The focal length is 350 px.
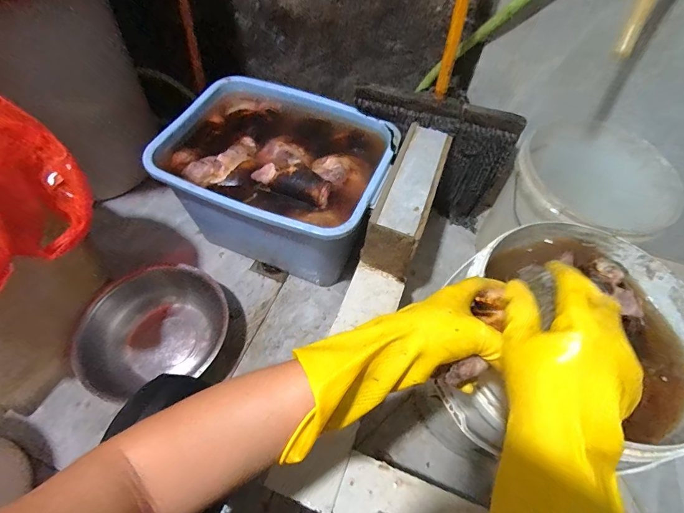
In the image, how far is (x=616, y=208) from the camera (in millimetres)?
748

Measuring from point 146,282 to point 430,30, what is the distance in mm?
888

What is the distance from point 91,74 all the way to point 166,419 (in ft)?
2.861

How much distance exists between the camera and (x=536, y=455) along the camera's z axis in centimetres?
23.4

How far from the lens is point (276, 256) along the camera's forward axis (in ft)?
3.125

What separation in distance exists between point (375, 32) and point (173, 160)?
578 millimetres

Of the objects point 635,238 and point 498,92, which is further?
point 498,92

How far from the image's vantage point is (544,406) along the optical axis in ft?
0.799

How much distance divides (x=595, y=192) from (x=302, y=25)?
0.830 m

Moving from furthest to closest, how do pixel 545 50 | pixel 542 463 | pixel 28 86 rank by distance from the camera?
pixel 545 50, pixel 28 86, pixel 542 463

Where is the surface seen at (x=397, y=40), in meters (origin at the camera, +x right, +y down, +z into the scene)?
(0.135, -0.530, 0.857)

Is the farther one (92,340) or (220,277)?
(220,277)

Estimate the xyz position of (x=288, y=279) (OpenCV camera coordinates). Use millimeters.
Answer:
(-142, 62, 931)

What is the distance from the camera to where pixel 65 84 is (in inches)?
29.52

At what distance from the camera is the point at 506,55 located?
0.782m

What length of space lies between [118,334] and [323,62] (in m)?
0.860

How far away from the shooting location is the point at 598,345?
240mm

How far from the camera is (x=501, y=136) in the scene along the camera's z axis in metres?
0.778

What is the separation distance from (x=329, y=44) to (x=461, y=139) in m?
0.443

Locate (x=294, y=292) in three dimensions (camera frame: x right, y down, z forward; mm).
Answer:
(-123, 96, 915)

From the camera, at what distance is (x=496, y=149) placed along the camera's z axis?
796 mm

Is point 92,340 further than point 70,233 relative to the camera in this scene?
Yes

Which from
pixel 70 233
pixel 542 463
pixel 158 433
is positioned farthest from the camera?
pixel 70 233
